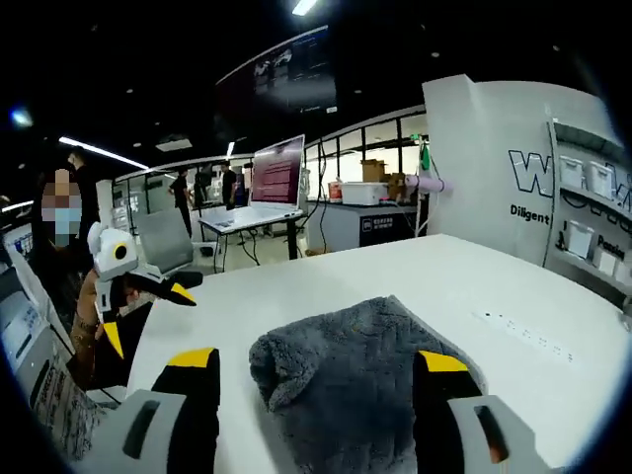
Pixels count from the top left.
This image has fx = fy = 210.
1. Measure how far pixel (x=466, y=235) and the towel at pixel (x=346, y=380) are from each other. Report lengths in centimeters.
roughly 252.2 cm
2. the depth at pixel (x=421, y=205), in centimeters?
It's roughly 236.0 cm from the lens.
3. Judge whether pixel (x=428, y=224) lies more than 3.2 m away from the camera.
no
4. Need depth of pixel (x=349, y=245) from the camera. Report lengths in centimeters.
Roughly 229.9 cm.
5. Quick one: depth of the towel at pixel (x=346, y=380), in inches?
Close to 5.7 in.
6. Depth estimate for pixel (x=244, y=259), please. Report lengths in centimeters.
Pixel (x=244, y=259) sits about 297.7 cm away.
